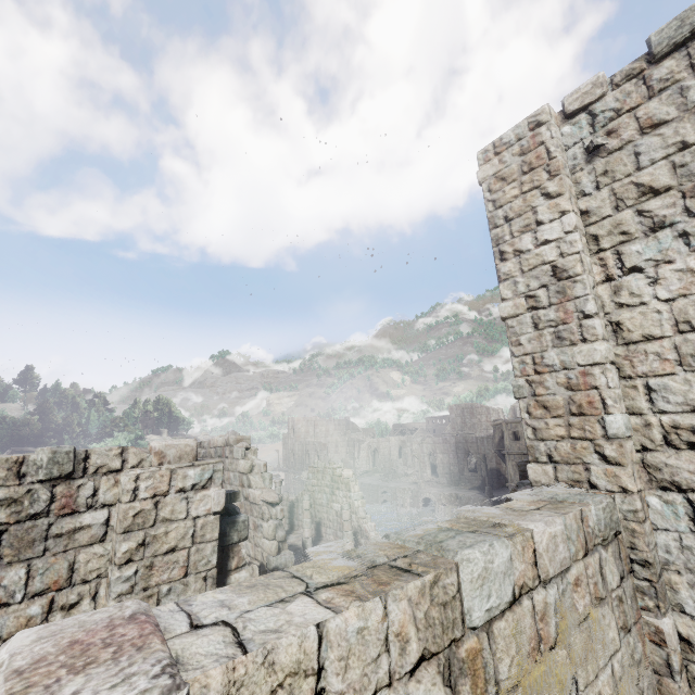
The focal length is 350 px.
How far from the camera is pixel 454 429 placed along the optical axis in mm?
72938

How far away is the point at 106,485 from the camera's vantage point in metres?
4.56

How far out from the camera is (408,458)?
62500 millimetres

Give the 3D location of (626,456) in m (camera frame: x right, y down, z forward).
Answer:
(3.59, 1.40, 4.47)

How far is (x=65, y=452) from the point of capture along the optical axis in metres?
4.32

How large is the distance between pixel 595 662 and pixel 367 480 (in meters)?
58.3

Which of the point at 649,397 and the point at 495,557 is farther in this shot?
the point at 649,397

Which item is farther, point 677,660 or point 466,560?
point 677,660

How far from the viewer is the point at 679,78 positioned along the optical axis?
4.64 m

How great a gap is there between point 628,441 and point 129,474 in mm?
6517

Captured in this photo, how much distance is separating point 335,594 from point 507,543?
150 cm

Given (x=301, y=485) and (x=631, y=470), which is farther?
(x=301, y=485)

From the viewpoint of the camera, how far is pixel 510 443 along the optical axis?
3231 centimetres

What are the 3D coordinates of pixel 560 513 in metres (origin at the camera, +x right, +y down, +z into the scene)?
(2.22, 1.73, 3.62)

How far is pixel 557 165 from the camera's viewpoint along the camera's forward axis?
214 inches

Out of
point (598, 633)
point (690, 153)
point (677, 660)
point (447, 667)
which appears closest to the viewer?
point (447, 667)

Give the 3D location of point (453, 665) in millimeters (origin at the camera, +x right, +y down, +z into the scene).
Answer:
(659, 1978, 2164)

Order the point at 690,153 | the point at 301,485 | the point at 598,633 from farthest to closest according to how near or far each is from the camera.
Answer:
the point at 301,485 → the point at 690,153 → the point at 598,633

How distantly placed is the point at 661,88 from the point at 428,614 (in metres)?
6.98

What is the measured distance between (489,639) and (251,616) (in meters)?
1.74

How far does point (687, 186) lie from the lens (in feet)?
14.6

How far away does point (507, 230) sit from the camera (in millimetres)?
5992

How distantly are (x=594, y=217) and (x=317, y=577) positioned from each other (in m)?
6.06
